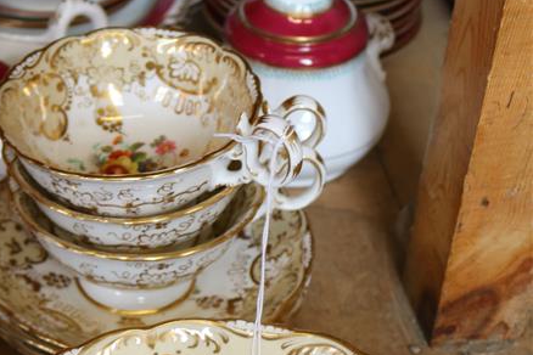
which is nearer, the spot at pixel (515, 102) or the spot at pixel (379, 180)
The spot at pixel (515, 102).

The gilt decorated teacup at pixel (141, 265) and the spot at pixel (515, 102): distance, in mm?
152 millimeters.

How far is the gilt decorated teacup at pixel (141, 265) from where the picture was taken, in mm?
668 millimeters.

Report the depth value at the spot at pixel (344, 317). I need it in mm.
740 millimeters.

